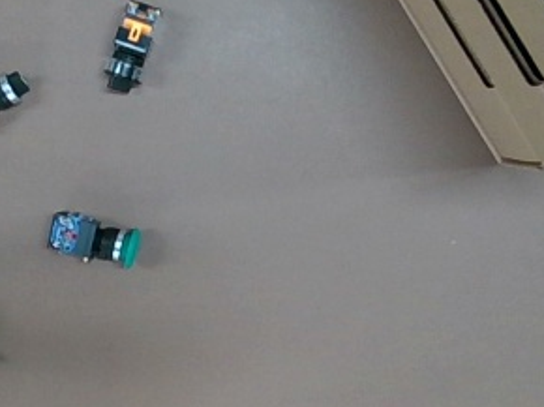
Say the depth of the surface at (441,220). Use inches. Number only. 27.1
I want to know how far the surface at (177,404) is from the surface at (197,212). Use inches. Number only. 7.4
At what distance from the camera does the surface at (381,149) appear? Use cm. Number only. 67.5
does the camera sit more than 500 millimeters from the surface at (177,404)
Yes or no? yes
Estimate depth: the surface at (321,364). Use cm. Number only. 69.5
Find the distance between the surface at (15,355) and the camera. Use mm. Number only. 666
